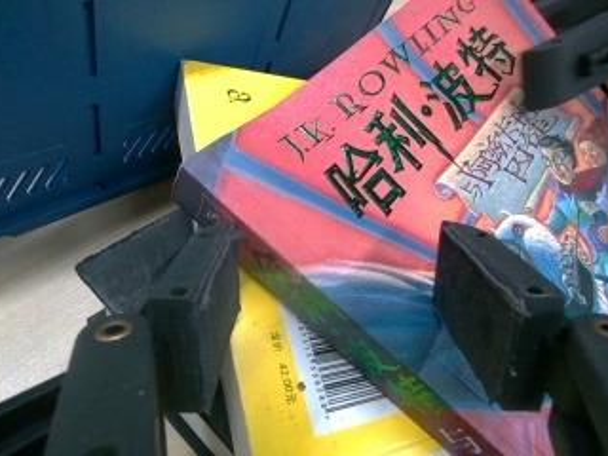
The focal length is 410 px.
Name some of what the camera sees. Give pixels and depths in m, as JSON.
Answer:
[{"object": "cover", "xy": [388, 162], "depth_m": 0.121}]

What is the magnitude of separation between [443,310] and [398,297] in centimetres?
1.0

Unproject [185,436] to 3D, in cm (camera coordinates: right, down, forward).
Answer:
(-3.4, 5.9, 11.6)

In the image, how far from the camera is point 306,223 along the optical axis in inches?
3.76

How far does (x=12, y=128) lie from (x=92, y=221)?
0.161 ft

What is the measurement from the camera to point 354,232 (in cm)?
9.9

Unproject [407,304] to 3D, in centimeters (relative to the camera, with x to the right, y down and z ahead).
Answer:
(2.4, 1.8, 9.6)

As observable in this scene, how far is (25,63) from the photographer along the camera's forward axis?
111 mm

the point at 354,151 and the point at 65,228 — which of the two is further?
the point at 65,228

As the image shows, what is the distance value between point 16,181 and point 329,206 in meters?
0.111

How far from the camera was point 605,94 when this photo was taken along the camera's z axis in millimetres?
197

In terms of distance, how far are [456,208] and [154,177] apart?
126 mm

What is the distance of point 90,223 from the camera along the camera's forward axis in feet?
0.534

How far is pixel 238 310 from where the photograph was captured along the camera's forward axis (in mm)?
92

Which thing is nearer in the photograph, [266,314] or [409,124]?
[266,314]

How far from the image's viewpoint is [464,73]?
165 millimetres

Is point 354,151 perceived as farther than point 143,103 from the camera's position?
No

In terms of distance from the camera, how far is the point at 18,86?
115 mm
